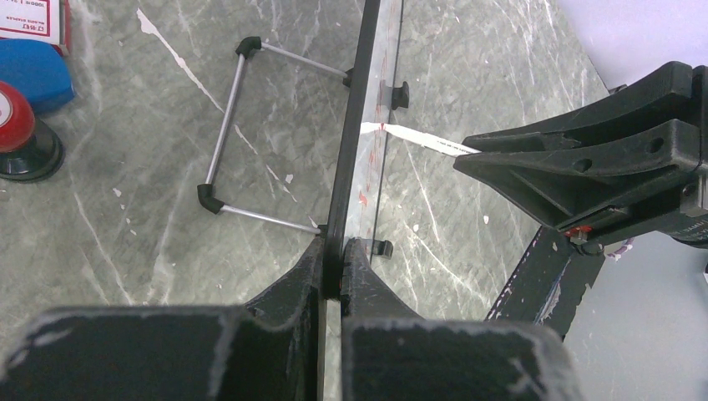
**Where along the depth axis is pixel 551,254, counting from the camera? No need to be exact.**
47 centimeters.

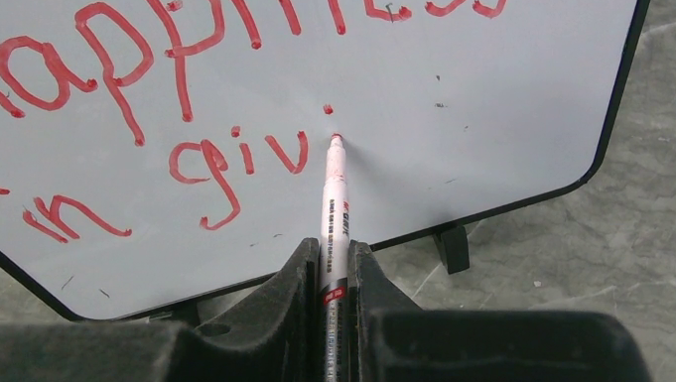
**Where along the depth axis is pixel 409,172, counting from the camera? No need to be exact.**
21 centimeters.

